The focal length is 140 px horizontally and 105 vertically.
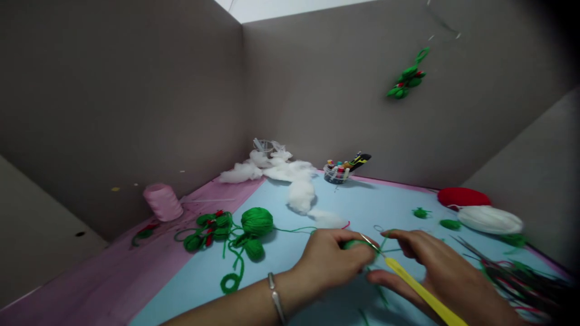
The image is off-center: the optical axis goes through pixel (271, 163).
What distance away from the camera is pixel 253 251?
24.3 cm

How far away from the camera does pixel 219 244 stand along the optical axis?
27.3 cm

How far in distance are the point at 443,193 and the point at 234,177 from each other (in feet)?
2.086

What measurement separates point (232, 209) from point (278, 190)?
157 mm

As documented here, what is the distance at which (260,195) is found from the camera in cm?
43.1

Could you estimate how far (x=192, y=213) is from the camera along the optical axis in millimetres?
347

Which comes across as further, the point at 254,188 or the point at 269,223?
the point at 254,188

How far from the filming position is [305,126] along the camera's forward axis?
59.5 cm

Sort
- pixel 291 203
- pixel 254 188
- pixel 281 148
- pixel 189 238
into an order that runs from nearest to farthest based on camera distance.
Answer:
pixel 189 238 < pixel 291 203 < pixel 254 188 < pixel 281 148

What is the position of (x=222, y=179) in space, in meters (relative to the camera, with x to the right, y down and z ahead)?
(-0.154, 0.068, 0.449)

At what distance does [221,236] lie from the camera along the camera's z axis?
27.8 centimetres

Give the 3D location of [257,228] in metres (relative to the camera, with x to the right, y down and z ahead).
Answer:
(-0.026, 0.166, 0.272)

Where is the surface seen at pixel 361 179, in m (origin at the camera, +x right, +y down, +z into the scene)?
(0.342, 0.085, 0.544)

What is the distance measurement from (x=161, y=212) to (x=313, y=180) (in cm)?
44.8

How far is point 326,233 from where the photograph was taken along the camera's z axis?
0.199 metres

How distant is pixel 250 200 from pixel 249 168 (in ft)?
0.444

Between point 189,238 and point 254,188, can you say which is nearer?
point 189,238

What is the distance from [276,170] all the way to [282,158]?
0.078 meters

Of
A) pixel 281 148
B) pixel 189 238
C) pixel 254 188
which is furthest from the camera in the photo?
pixel 281 148

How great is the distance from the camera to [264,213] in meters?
0.286

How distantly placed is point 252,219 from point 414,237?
0.767ft

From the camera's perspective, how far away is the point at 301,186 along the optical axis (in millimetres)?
391
